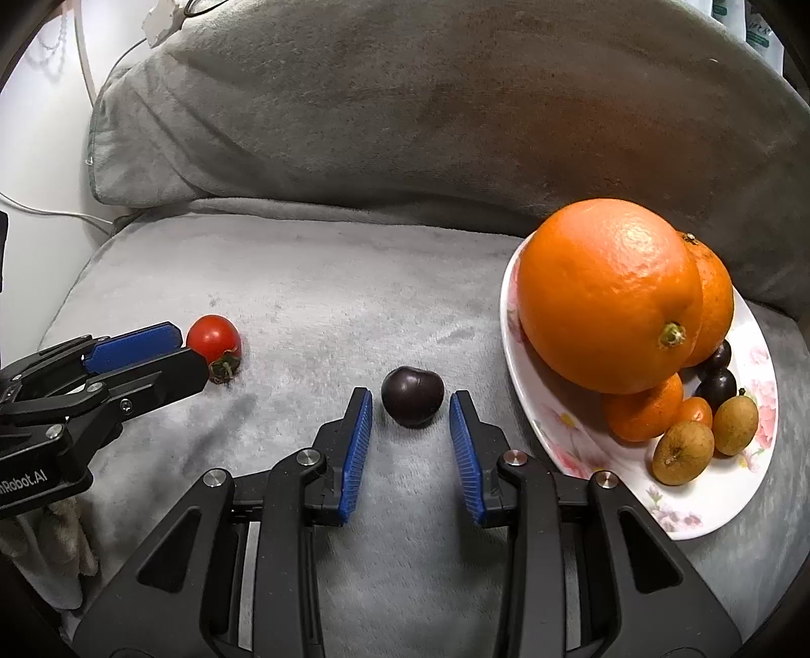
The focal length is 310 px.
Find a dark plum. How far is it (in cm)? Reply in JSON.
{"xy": [411, 394], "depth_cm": 11.6}
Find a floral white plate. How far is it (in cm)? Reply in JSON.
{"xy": [569, 425], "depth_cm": 9.7}
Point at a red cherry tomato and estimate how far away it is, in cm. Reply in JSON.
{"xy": [212, 336], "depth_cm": 13.0}
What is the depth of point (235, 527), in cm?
5.7
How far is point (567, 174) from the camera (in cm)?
14.7
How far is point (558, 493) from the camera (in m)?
0.065
